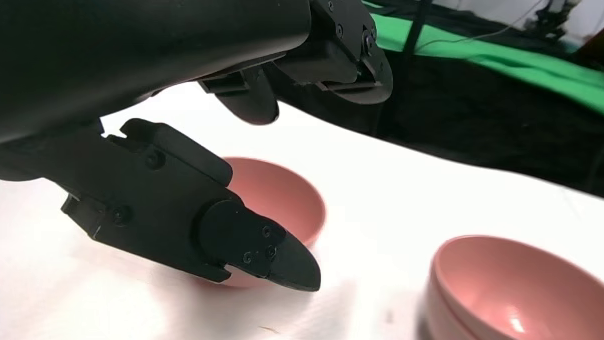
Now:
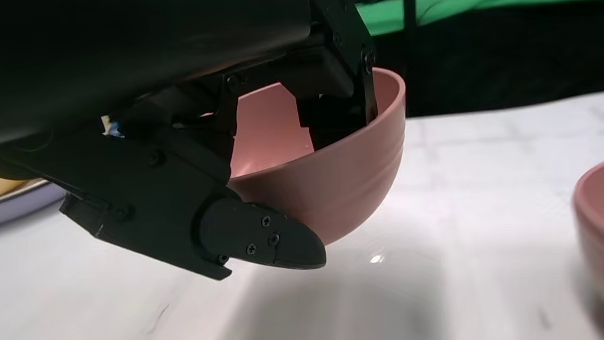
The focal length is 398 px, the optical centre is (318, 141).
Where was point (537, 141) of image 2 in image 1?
[454, 196]
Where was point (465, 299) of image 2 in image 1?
[346, 291]
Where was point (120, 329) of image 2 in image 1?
hidden
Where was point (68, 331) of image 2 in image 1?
[59, 216]
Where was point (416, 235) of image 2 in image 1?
[334, 236]
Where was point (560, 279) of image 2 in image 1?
[412, 299]
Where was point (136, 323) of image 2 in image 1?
hidden
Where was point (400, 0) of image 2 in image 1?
[409, 22]
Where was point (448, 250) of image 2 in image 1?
[351, 254]
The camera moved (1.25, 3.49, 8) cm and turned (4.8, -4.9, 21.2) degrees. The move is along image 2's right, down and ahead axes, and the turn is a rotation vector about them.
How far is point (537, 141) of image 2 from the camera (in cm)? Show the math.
Match in image 1: (454, 196)
Lens distortion: small
With the camera's turn undone = (454, 196) rotated by (-4.8, 4.9, -21.2) degrees = (512, 170)
Parallax in y = 170 - 141 = 29 px
Pixels from centre = 170 - 141 = 29 px
Depth = (focal length · move down - pixels from centre · move ahead) / parallax = (398 · 3.49 - 29 · 8) / 29 = (1389.02 - 232) / 29 = 1157.02 / 29 = 39.9 cm
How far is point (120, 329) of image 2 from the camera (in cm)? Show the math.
Match in image 1: hidden, so can't triangulate
Estimated depth ≈ 23.3 cm
